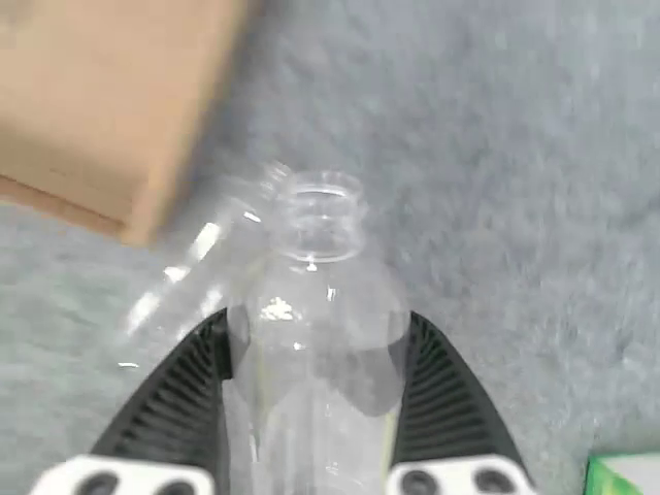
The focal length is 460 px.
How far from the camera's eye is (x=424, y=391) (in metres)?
0.101

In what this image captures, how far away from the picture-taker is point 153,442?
84 millimetres

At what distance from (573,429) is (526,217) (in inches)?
5.30

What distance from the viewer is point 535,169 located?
26.6 centimetres

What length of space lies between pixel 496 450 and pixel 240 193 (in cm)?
18.6

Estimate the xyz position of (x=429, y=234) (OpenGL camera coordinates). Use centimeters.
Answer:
(5.0, 0.8, -25.8)

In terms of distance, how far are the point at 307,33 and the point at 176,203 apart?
0.363 ft

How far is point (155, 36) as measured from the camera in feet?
0.752

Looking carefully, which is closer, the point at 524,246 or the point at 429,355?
the point at 429,355

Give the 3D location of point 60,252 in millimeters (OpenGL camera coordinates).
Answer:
(-135, -2, -226)

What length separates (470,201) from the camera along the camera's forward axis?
260mm

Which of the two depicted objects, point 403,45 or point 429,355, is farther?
point 403,45

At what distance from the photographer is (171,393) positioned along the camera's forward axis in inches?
3.83

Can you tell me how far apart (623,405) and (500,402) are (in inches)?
3.30

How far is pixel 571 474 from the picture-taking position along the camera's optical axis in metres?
0.287

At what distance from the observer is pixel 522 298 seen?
27.1cm

